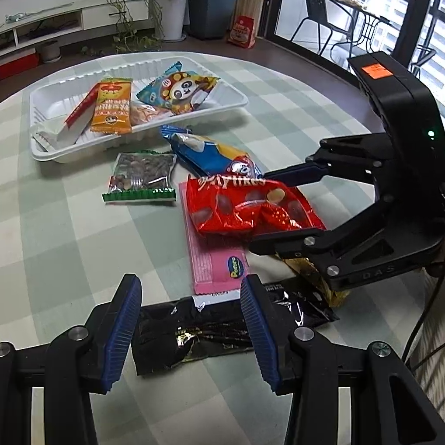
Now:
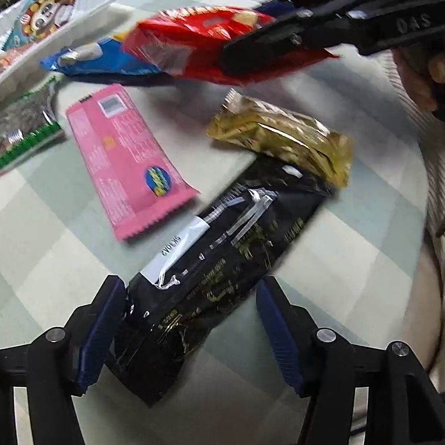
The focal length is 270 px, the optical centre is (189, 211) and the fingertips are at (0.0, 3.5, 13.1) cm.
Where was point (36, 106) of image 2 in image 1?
[159, 168]
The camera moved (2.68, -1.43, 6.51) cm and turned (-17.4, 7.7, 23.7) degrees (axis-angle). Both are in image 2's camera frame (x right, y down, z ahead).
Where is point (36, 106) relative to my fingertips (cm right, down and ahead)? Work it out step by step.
Same point in image 1: (159, 168)
Lens distortion: too large to triangulate
Estimated depth ≈ 17.9 cm
Right of the camera ≈ -12.2 cm
Down from the camera ≈ -8.3 cm
Offset = (right, down, depth) − fingertips = (-12.2, -8.3, 17.9) − (0.0, 3.5, 13.1) = (-12.2, -11.8, 4.8) cm
Between the fingers? no
